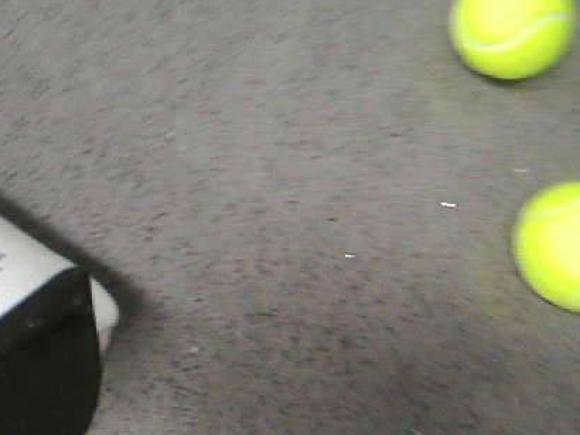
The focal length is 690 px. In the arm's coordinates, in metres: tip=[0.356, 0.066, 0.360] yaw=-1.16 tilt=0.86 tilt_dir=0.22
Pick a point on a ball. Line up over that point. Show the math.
Ball: pixel (514, 10)
Spot straight below the gripper: (238, 426)
Error right in the image ≈ 0.139 m
Error up in the image ≈ 0.207 m
Image right, in the arm's axes = (cos(yaw), sin(yaw)) = (cos(-1.16), sin(-1.16)) = (0.399, -0.917)
Image up, in the arm's axes = (-sin(yaw), cos(yaw)) = (0.917, 0.399)
Move = error right * image right + error up * image up = 0.139 * (0.399, -0.917) + 0.207 * (0.917, 0.399) = (0.245, -0.045) m
Goal = tip + move = (0.356, 0.066) + (0.245, -0.045) = (0.601, 0.021) m
Distance to move = sqrt(0.245^2 + (-0.045)^2) = 0.249 m
Lined up to begin with (within 0.02 m)? 0.249 >= 0.02, so no
